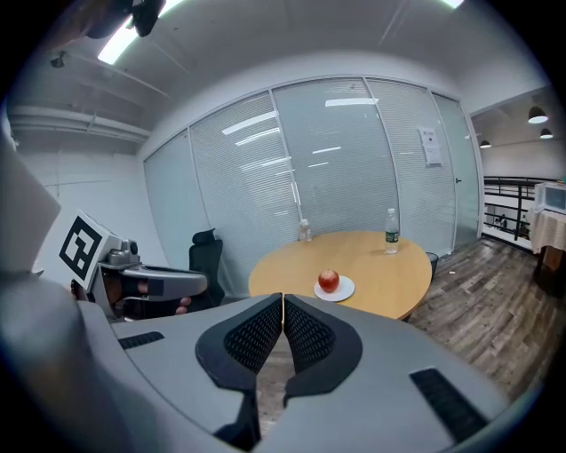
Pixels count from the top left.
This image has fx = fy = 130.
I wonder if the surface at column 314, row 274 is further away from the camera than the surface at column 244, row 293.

No.

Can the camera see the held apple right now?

No.

